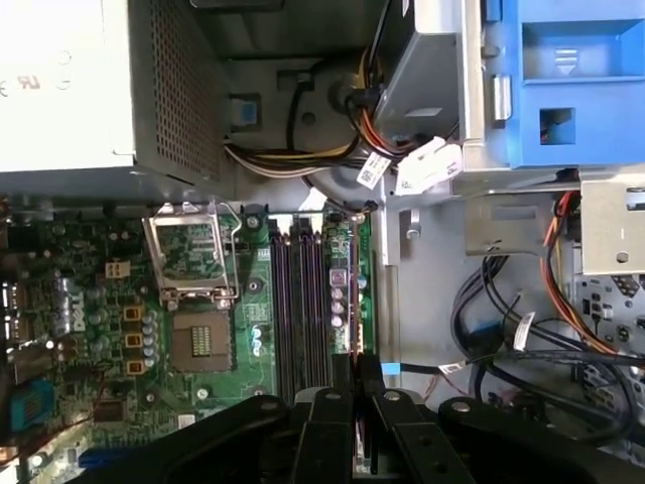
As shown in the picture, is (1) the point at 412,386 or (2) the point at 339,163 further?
(1) the point at 412,386

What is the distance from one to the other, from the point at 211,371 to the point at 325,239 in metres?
0.119

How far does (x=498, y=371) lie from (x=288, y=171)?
198mm

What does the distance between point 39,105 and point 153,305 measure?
17.0 cm

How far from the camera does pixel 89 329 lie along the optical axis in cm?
27.1

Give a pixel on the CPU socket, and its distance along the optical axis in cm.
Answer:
(203, 344), 27.2 cm

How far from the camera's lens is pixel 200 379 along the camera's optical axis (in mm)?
273

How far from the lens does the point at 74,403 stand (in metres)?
0.273

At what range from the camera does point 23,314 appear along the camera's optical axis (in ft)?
0.886

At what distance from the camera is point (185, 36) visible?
180mm

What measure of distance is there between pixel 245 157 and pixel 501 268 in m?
0.193

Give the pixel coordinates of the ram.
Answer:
[350, 293]

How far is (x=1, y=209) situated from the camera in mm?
215

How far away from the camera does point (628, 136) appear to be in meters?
0.117

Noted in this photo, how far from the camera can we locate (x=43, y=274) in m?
0.269

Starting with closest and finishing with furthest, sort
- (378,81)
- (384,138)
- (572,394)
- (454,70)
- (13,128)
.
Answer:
1. (13,128)
2. (454,70)
3. (378,81)
4. (384,138)
5. (572,394)

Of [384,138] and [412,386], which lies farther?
[412,386]

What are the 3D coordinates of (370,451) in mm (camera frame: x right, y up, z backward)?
(14, -60, -116)

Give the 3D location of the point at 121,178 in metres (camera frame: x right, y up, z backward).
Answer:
(-0.078, 0.026, -0.152)
